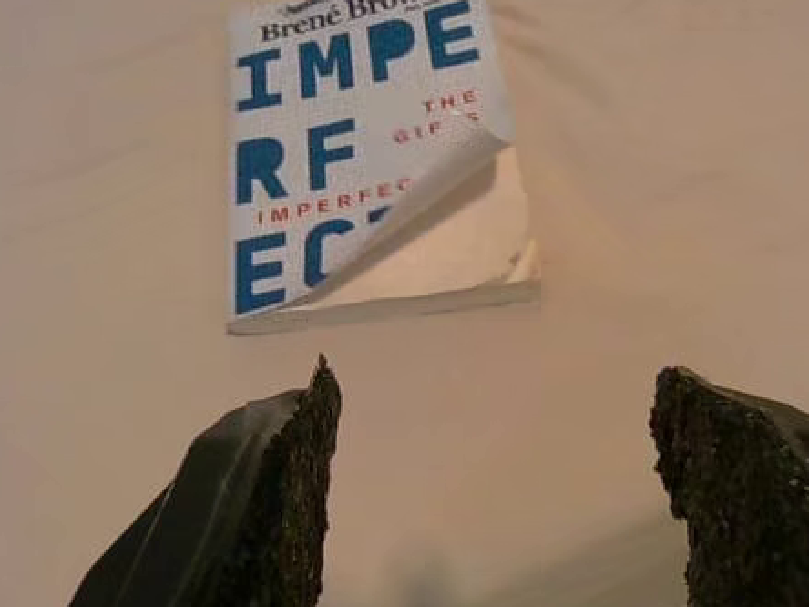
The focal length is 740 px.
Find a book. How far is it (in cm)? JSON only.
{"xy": [378, 205], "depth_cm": 26.1}
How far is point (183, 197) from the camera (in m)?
0.274
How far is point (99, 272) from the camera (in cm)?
26.4
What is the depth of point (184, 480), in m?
0.074
